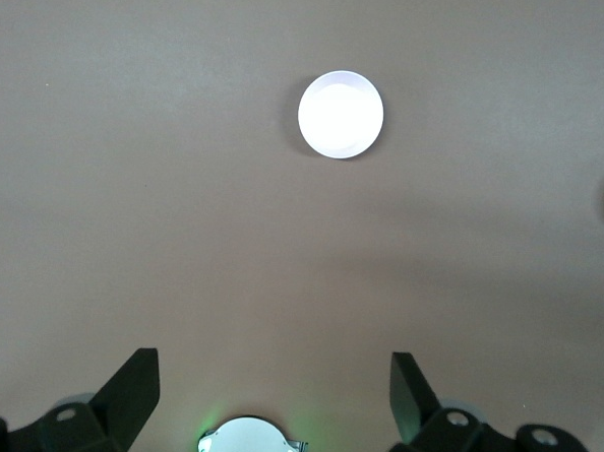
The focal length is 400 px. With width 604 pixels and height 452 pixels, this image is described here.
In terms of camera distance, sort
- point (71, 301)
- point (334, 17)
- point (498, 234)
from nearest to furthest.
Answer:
point (334, 17) → point (498, 234) → point (71, 301)

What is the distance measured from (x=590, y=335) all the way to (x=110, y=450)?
80.3 centimetres

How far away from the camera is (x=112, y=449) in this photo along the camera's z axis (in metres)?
0.084

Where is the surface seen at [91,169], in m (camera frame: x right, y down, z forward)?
(-0.335, -0.090, 0.620)

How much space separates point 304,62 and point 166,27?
20.8 centimetres

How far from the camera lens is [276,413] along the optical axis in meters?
0.721

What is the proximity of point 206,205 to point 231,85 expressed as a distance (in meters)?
0.188

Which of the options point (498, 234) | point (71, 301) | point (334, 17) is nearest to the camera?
point (334, 17)

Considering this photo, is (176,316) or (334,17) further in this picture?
(176,316)

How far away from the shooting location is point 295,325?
2.221 ft

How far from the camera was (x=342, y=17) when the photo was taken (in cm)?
56.3

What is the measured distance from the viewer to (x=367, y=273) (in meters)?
0.652

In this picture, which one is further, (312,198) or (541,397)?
(541,397)

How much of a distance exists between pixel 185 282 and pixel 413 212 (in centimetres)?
39.3

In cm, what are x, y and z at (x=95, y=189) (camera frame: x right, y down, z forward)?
(-33.2, -5.9, 62.8)

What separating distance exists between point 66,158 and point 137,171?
0.375 ft

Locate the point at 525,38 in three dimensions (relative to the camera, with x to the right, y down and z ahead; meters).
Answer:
(0.322, -0.271, 0.564)

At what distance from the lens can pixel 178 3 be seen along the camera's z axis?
0.562m

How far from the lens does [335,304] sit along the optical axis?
0.666 m

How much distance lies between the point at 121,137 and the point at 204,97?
0.146 m

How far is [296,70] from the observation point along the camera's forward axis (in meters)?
0.582

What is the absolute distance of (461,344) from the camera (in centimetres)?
67.8
